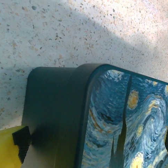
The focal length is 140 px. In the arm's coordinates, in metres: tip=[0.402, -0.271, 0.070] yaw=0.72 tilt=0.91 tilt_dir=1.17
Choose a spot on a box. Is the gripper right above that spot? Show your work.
Box: at (129, 115)
Where the gripper would land: (96, 133)
Error right in the picture ≈ 0.009 m
Error up in the picture ≈ 0.015 m
Picture right, in the arm's axes = (cos(yaw), sin(yaw)) = (cos(0.72), sin(0.72)) = (0.752, 0.659)
Picture up, in the arm's axes = (-sin(yaw), cos(yaw)) = (-0.659, 0.752)
Move = error right · picture right + error up · picture up = 0.009 · (0.752, 0.659) + 0.015 · (-0.659, 0.752) = (-0.003, 0.017) m
Target = tip + move = (0.402, -0.271) + (-0.003, 0.017) = (0.399, -0.254) m
Length of the move = √((-0.003)² + 0.017²) = 0.017 m
Lined up (within 0.02 m)? 0.017 < 0.02, so yes
